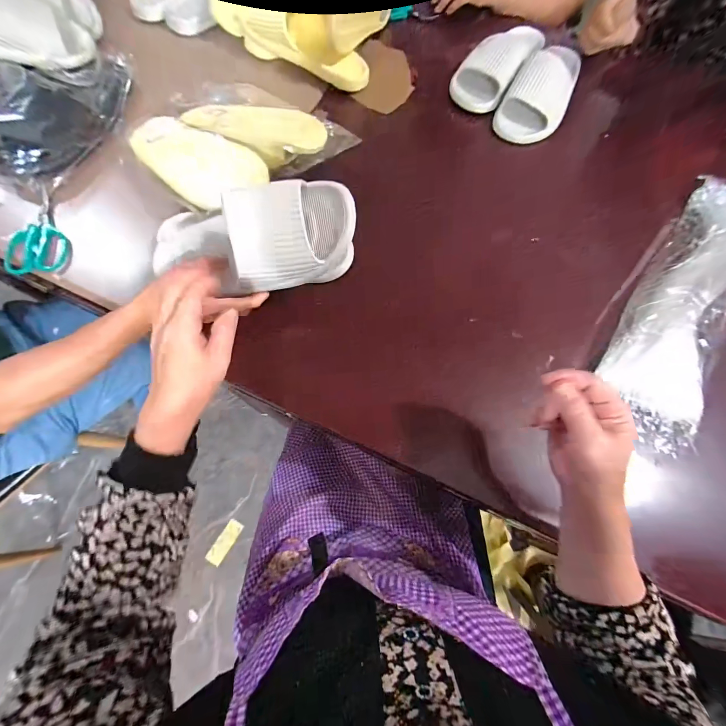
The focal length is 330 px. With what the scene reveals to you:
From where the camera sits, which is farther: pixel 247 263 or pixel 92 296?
pixel 92 296

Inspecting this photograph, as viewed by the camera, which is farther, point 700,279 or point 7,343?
point 7,343

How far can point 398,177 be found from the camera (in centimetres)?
62.4

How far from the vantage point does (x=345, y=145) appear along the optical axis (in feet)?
1.664

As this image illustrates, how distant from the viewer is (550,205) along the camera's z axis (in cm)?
60.6

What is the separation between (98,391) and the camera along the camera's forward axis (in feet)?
2.393

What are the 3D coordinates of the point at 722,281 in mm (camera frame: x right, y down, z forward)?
(524, -119, 480)

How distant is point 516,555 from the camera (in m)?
1.069

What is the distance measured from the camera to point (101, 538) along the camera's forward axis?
270 mm

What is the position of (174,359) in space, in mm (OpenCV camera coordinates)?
(-163, -3, 285)

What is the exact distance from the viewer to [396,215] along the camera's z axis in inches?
24.76

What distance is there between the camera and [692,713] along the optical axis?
248 mm

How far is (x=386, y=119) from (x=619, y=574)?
772mm

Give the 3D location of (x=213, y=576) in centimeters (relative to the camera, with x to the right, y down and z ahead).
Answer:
(-46.9, 67.1, 103.2)

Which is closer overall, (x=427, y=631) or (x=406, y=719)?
(x=406, y=719)

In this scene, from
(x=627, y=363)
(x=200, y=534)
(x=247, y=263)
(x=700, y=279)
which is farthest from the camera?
(x=200, y=534)

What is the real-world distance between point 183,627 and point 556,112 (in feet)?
5.043

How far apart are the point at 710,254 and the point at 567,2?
26.33 inches

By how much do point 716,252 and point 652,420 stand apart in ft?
0.949

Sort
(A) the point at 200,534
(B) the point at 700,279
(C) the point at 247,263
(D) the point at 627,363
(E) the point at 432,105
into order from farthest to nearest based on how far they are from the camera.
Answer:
1. (A) the point at 200,534
2. (E) the point at 432,105
3. (B) the point at 700,279
4. (D) the point at 627,363
5. (C) the point at 247,263

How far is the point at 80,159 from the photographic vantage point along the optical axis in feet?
1.768

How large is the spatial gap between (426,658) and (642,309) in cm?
50.3

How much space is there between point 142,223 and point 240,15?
0.451m
